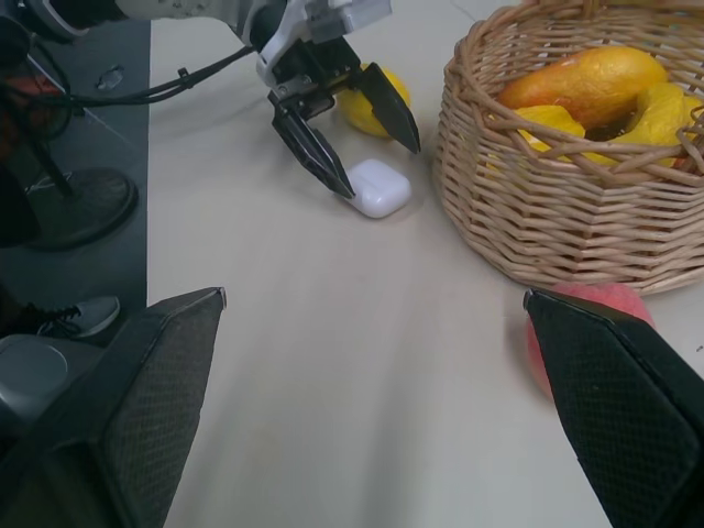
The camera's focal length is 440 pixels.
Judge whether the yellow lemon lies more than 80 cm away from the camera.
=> No.
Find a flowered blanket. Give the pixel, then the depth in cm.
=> Not in view.
